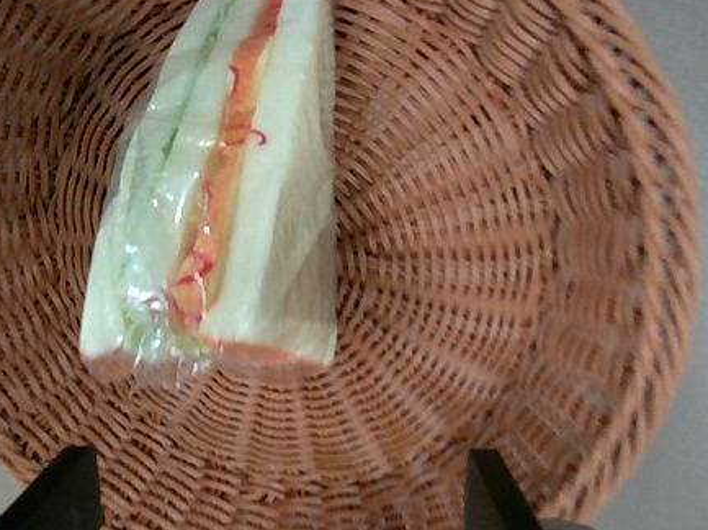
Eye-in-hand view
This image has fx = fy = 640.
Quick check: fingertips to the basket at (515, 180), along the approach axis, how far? 8.3 cm
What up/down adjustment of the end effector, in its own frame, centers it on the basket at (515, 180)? 7.6 cm up
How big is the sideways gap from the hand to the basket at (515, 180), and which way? 8.0 cm to the right
